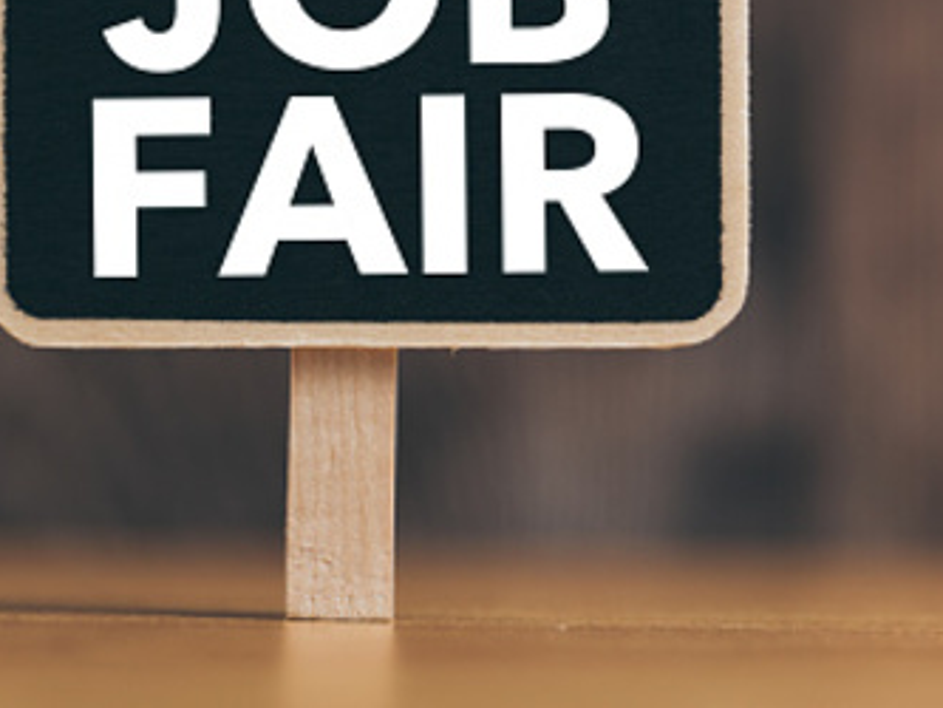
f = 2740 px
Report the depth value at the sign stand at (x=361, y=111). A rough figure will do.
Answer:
Approximately 26 centimeters.
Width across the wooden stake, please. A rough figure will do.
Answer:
Approximately 1 centimeter.
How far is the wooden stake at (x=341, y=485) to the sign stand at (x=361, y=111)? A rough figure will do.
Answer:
Approximately 3 centimeters.
